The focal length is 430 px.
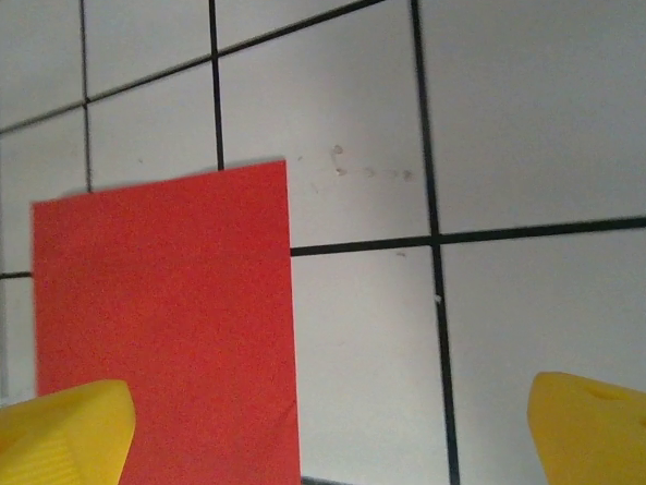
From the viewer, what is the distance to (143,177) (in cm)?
23.2

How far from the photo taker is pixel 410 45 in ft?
0.551

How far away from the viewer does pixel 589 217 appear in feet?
0.462

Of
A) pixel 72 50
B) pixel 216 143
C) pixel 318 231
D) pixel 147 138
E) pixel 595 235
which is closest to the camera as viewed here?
pixel 595 235

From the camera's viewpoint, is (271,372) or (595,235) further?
(271,372)

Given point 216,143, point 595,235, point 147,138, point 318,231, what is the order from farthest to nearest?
point 147,138 > point 216,143 > point 318,231 > point 595,235

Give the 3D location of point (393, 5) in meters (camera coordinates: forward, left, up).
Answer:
(0.171, -0.028, 0.094)

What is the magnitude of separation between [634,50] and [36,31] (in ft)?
1.084

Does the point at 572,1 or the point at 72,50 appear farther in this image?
the point at 72,50

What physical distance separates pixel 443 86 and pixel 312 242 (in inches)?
3.19

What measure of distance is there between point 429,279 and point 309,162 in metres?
0.071

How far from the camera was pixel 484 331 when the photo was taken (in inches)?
6.10

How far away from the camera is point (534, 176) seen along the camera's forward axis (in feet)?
0.486

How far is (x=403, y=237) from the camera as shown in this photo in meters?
0.168

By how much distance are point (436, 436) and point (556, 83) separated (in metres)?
0.133

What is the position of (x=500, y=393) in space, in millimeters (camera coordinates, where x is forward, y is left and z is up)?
(152, -63, -54)

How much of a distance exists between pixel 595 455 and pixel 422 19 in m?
0.154

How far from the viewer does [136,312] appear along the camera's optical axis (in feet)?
0.766

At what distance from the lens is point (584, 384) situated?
3.22 inches

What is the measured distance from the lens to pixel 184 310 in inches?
8.57

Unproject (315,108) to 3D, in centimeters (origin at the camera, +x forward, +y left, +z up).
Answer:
(18.6, 0.3, 5.8)

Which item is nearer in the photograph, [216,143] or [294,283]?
[294,283]

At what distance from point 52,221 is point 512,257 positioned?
26.5 centimetres
